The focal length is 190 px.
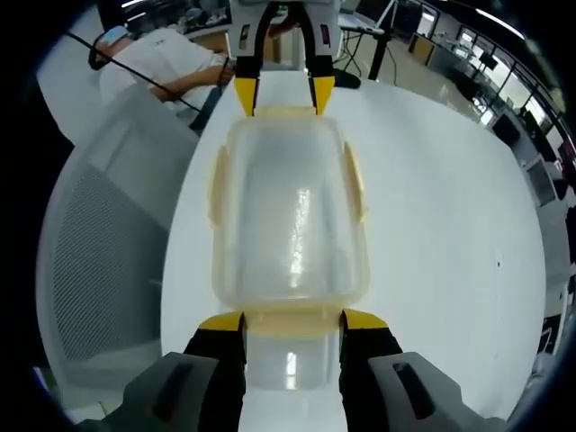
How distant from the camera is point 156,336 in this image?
186mm

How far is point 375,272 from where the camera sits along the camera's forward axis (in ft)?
0.695

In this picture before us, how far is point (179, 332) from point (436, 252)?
370mm

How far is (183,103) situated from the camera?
0.512m

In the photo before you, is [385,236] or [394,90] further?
[394,90]

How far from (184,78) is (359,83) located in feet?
1.938

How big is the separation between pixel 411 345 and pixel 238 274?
237mm

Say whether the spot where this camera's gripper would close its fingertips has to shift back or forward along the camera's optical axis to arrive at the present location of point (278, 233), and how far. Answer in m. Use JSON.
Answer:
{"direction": "forward", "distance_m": 0.065}

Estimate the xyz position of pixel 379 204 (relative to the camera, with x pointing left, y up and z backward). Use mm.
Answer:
(-122, 23, -244)

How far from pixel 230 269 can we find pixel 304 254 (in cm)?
7.6

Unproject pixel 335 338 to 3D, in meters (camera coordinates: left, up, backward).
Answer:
(-0.051, -0.134, -0.184)

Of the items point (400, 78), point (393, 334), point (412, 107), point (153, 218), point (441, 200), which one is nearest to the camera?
point (393, 334)

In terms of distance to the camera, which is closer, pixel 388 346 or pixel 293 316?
pixel 388 346

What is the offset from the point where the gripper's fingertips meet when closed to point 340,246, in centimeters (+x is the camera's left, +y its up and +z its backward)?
(-4.0, 3.0, -6.3)

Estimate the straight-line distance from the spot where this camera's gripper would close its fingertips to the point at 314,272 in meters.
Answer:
0.052

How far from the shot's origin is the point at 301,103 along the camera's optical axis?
0.321 meters

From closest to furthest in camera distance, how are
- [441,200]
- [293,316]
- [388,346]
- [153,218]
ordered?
[388,346], [293,316], [153,218], [441,200]

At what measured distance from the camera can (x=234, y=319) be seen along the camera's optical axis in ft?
0.305

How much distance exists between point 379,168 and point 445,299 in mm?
226

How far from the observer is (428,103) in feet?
1.215

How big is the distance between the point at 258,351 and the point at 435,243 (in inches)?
11.01

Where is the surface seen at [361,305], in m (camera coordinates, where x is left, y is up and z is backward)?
(-0.081, -0.097, -0.194)

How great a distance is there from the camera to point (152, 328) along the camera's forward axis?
186 millimetres

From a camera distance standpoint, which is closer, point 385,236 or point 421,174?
point 385,236

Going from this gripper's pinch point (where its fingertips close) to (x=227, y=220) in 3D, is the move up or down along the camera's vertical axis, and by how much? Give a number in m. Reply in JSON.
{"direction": "up", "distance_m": 0.056}

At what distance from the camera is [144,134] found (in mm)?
192

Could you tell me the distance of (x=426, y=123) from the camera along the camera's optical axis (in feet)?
1.063
